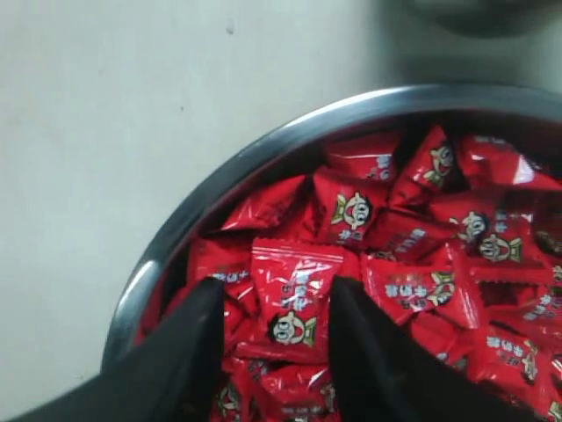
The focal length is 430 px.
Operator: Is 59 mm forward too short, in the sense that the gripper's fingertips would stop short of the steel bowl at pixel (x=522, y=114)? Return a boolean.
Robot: false
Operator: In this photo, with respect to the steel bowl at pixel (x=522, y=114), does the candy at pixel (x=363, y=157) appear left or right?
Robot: left
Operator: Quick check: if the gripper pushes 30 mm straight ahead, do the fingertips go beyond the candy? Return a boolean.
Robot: false
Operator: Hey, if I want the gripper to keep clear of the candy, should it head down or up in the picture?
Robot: down
